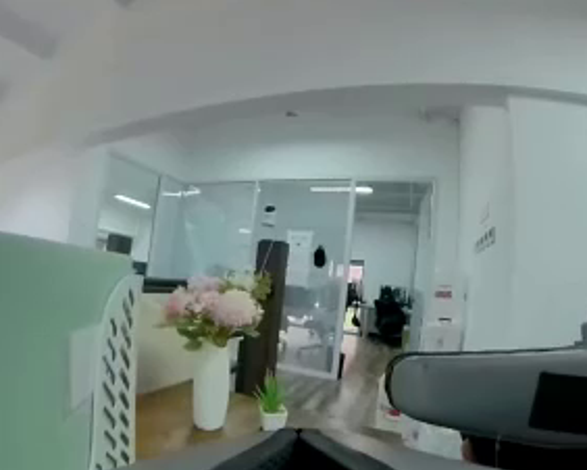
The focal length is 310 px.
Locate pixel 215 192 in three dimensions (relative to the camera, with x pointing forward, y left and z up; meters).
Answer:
(4.156, 1.042, 0.582)

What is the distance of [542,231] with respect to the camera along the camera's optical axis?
4.077 feet

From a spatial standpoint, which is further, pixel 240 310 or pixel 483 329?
pixel 483 329

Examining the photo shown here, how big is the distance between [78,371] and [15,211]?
13.984 feet

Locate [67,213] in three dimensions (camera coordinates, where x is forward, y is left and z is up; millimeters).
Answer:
(2667, 2168, 258)

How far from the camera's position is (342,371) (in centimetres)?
354.6

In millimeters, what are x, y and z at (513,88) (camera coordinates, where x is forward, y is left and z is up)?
(1359, -1104, 776)

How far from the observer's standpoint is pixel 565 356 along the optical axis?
0.076 metres

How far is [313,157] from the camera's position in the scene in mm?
3697

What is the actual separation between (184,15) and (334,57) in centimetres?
145.1

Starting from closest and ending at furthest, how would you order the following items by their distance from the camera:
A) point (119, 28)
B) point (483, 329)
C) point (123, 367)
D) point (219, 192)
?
point (123, 367) → point (483, 329) → point (119, 28) → point (219, 192)

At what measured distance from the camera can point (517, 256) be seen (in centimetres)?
126.8

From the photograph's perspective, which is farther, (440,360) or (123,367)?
(123,367)

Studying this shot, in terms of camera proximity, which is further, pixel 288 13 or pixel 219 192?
pixel 219 192

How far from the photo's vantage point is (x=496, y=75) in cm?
139.0

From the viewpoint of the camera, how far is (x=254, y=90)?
73.06 inches

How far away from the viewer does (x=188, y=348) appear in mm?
542

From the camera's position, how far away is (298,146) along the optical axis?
3769 millimetres

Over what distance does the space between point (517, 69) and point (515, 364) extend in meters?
1.909

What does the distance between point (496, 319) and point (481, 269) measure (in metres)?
0.511

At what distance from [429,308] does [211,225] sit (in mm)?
2884

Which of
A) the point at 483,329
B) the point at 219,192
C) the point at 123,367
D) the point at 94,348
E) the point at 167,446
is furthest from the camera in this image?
the point at 219,192

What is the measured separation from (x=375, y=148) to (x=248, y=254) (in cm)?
195.7
